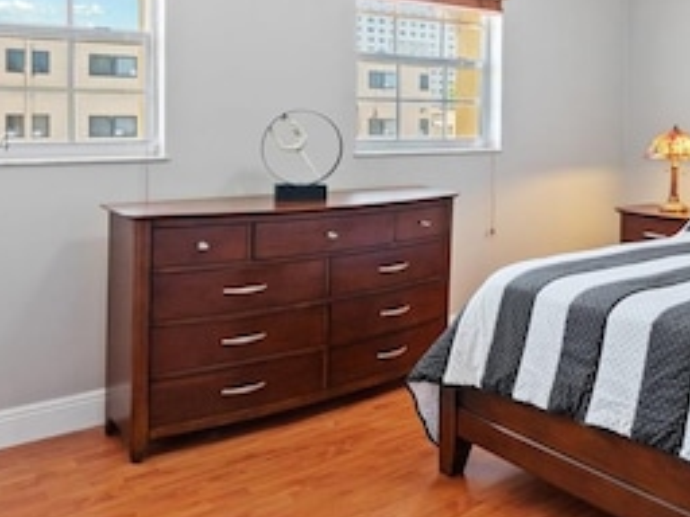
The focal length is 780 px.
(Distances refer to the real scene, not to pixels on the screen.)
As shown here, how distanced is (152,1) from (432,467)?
2.17m

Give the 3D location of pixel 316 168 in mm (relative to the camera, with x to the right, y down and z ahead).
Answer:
(-112, -443, 3809)

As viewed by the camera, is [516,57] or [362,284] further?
[516,57]

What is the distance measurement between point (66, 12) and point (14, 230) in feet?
2.81

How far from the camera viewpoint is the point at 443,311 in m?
3.71

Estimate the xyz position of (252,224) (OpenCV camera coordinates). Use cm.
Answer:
(-32, -15, 313)

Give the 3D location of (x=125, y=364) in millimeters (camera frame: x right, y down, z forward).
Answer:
(-755, 359, 3195)

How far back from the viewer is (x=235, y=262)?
3.13 metres

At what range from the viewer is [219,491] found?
112 inches

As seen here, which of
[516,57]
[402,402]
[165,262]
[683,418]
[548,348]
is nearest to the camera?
[683,418]

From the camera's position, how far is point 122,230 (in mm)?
3149

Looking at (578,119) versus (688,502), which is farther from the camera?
(578,119)

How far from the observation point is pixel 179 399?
124 inches

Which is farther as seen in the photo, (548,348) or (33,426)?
(33,426)

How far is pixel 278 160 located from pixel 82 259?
2.93ft

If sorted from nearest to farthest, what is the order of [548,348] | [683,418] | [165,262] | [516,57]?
[683,418], [548,348], [165,262], [516,57]

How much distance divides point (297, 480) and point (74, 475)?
77 cm

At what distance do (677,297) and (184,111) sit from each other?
2.20 meters

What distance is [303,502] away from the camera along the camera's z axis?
2.72m

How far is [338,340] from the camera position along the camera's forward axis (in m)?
3.41

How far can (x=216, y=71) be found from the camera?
3485mm

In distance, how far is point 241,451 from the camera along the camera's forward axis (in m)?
3.16

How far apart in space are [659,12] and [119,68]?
312cm
